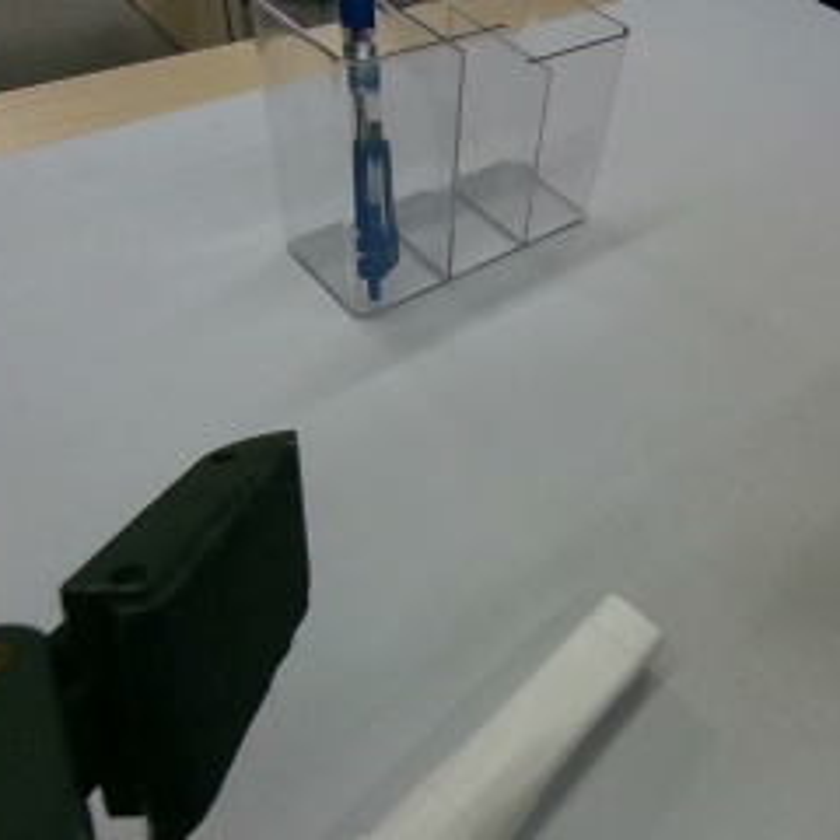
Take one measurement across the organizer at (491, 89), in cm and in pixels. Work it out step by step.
True size ≈ 13.1 cm
Opposite edges: (278, 157), (600, 157)
Size in pixels = 600 - 278 = 322 px
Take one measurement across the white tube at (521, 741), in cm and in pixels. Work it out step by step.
True size ≈ 1.8 cm
Opposite edges: (494, 714), (551, 771)
Size in pixels = √((551 - 494)² + (771 - 714)²) = 81 px
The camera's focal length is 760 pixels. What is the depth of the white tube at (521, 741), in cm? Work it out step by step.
Depth = focal length · true size / size in pixels = 760 · 1.8 / 81 = 16.9 cm
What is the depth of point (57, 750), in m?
0.052
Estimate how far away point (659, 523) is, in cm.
24.9
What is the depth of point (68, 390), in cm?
25.5
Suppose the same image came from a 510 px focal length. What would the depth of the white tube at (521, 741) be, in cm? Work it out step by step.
Depth = focal length · true size / size in pixels = 510 · 1.8 / 81 = 11.3 cm
